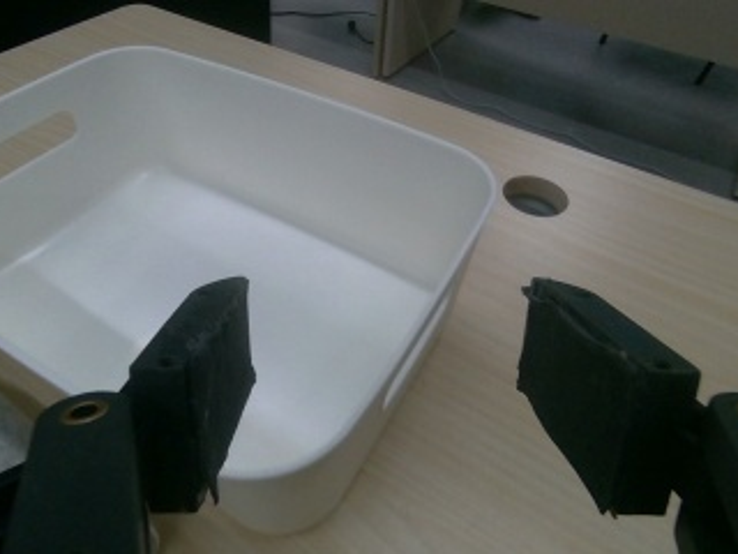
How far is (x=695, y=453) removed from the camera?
6.9 cm

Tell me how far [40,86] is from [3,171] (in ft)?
0.434

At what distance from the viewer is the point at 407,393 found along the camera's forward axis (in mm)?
273

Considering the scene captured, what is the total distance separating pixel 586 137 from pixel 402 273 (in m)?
1.440

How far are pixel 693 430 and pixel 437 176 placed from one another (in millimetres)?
220

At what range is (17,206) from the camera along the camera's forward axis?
0.300 m

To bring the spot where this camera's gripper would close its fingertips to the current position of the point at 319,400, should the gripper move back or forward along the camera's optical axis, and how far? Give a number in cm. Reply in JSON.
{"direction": "forward", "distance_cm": 15.2}

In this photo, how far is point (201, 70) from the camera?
31.8cm

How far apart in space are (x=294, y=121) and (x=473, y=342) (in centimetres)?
17.3

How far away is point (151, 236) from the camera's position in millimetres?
335

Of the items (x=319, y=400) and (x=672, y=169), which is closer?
(x=319, y=400)

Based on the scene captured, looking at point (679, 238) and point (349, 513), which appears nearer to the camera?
point (349, 513)

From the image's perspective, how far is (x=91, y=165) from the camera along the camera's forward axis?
335 millimetres

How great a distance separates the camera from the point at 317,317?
301mm

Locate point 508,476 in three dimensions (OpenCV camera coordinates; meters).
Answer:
(0.068, 0.097, 0.247)

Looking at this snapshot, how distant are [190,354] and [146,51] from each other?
1.069 feet

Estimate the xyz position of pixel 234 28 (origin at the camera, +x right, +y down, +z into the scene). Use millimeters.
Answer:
(-369, -676, 1340)

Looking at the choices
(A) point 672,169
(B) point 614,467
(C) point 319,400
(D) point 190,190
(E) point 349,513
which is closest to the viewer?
(B) point 614,467

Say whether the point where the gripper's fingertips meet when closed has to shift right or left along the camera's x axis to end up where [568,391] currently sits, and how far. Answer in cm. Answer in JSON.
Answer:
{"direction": "right", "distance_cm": 3.1}

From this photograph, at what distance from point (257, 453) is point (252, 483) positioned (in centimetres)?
10.4

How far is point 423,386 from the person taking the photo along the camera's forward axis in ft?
0.906

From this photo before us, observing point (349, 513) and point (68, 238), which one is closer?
point (349, 513)

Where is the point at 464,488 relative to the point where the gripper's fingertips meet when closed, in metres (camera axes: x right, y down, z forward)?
(0.043, 0.093, 0.130)

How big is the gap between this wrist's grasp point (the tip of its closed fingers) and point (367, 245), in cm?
21.8

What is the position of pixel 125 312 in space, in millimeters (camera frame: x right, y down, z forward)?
(-148, 22, 295)

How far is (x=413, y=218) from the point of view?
300mm

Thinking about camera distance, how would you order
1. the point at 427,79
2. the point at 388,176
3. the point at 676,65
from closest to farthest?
1. the point at 388,176
2. the point at 427,79
3. the point at 676,65
